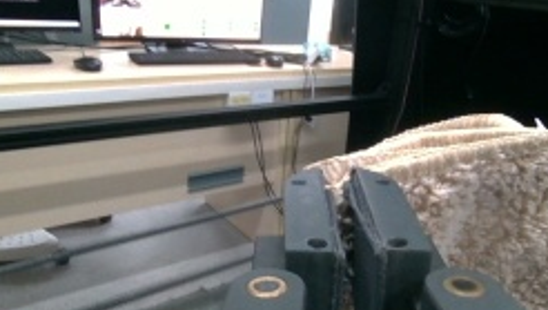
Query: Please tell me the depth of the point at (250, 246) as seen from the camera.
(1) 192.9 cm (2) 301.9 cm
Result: 1
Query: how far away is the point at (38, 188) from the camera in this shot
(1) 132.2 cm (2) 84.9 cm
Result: 1
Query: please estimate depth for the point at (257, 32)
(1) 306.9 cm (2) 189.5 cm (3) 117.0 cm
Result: 2
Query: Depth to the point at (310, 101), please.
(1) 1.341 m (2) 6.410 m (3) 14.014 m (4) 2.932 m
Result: 1
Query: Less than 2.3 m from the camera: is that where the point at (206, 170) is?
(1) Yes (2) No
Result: 1
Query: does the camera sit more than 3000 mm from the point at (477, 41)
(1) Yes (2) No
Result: 2
